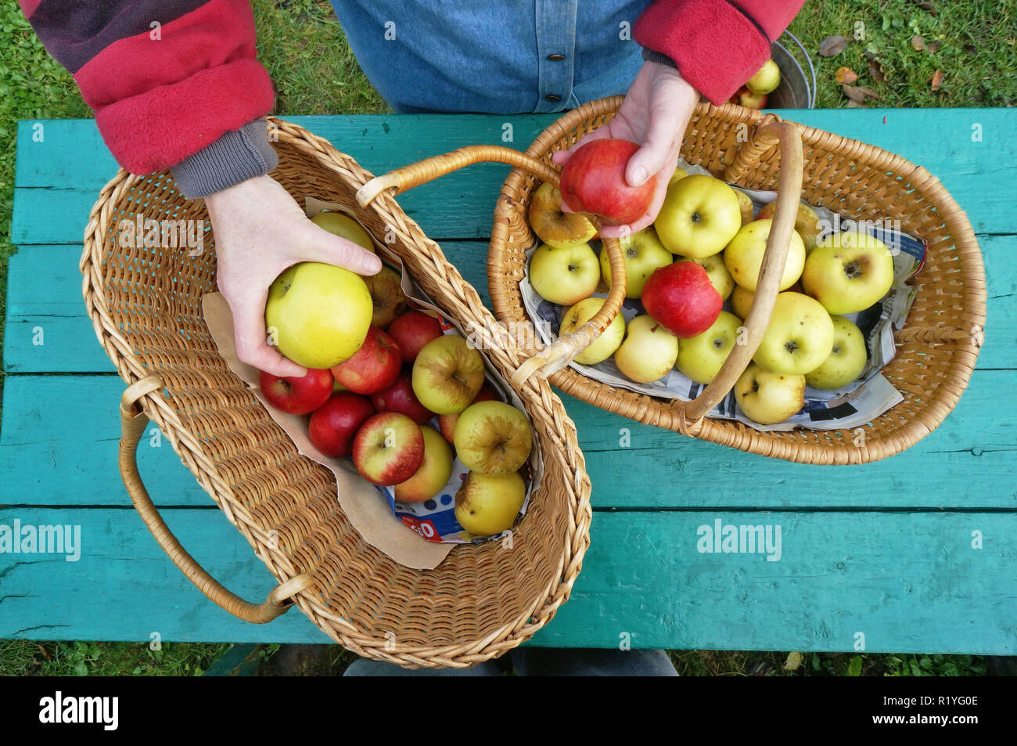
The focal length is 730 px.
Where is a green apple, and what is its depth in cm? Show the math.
Location: (318, 314)
Endpoints: (264, 314), (371, 314)
Size in pixels = 371 - 264 = 107 px
Physical size ~ 8.6 cm
Distance = focal length * physical size / size in pixels = 730 * 8.6 / 107 = 58.7 cm
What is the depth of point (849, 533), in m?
0.76
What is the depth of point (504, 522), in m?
0.68
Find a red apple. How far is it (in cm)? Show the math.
Location: (605, 182)
Endpoints: (569, 156), (645, 212)
Size in pixels = sqrt((645 - 569)**2 + (212 - 156)**2) = 94 px
Physical size ~ 7.8 cm
Distance = focal length * physical size / size in pixels = 730 * 7.8 / 94 = 60.6 cm
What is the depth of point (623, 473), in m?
0.76
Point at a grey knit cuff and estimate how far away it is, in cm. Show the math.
Location: (227, 162)
Endpoints: (177, 185), (267, 142)
Size in pixels = sqrt((267 - 177)**2 + (185 - 142)**2) = 100 px
Physical size ~ 7.2 cm
Distance = focal length * physical size / size in pixels = 730 * 7.2 / 100 = 52.6 cm
